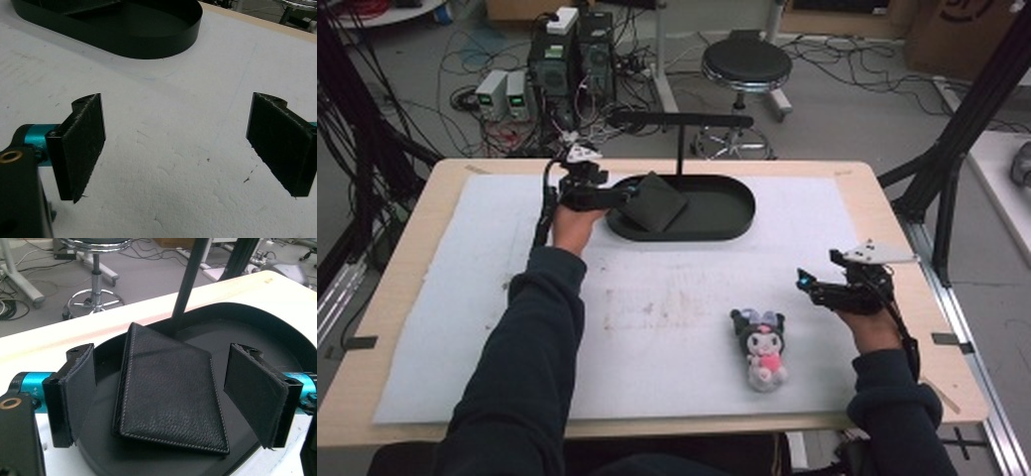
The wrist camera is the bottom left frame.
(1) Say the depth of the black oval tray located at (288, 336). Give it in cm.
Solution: 29.8 centimeters
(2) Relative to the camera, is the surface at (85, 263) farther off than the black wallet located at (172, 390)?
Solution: Yep
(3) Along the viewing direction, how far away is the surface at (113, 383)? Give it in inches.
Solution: 8.4 inches
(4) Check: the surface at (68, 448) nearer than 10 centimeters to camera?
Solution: Nope
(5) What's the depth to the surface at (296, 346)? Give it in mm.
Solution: 290 millimeters
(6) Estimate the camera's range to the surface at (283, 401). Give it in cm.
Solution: 7.5 centimeters
